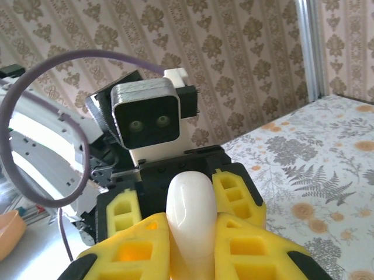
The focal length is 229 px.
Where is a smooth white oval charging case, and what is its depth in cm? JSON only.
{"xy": [189, 213], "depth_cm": 8.2}
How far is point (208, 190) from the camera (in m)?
0.090
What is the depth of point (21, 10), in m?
0.574
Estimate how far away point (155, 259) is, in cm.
6.1
